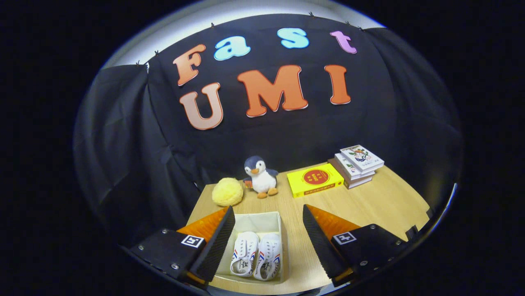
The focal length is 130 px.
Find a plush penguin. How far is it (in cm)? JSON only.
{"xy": [261, 174], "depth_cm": 61.3}
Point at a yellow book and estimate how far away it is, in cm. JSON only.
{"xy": [314, 180], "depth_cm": 61.9}
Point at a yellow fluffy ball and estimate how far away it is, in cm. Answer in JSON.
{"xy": [227, 191], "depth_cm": 57.1}
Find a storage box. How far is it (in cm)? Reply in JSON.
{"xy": [262, 222], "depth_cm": 36.6}
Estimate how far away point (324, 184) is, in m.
0.574
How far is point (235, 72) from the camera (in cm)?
63.2
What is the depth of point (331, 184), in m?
0.573
